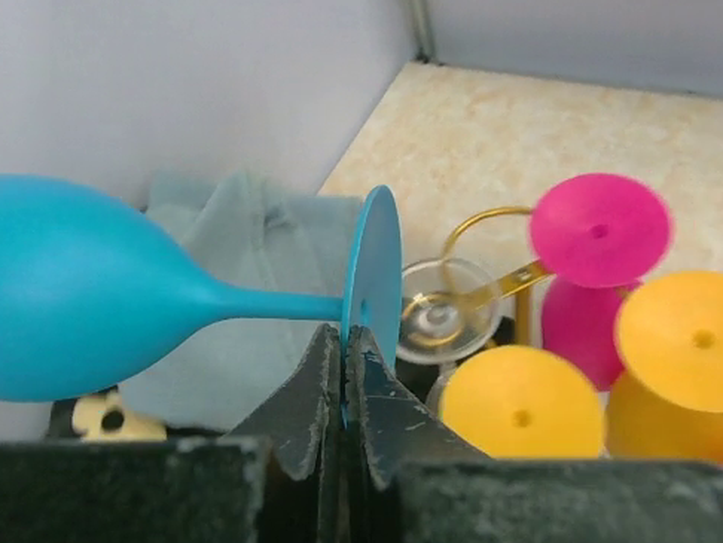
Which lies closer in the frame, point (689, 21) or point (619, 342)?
point (619, 342)

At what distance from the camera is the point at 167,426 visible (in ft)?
1.589

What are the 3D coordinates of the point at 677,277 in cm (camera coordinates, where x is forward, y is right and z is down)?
(30.4, 16.4, 0.3)

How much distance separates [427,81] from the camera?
96.1 cm

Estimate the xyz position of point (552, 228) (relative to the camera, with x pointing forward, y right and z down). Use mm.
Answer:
(341, 111, -25)

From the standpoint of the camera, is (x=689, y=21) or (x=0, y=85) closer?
(x=0, y=85)

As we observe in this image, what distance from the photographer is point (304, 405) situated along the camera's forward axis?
9.4 centimetres

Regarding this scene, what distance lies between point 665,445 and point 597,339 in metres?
0.080

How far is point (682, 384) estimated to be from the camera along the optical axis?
27.8 cm

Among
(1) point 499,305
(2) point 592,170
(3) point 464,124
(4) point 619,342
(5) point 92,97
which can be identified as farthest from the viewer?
(3) point 464,124

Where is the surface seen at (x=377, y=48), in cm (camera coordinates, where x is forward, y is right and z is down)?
(92.7, 2.5, -35.7)

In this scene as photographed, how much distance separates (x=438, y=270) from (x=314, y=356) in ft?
0.751

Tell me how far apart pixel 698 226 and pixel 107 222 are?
0.717 meters

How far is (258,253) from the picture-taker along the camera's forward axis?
1.860ft

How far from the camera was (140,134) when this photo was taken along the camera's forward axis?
23.60 inches

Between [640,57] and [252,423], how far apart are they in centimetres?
94.1

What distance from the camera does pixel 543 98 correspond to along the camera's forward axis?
0.870 m

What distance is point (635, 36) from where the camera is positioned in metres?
0.834

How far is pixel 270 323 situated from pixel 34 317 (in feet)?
1.283

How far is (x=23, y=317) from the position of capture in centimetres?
12.5

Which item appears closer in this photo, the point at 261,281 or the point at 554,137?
the point at 261,281

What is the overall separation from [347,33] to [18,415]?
0.656 m

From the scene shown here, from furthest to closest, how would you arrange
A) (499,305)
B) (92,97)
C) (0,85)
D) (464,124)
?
(464,124) > (92,97) > (0,85) > (499,305)
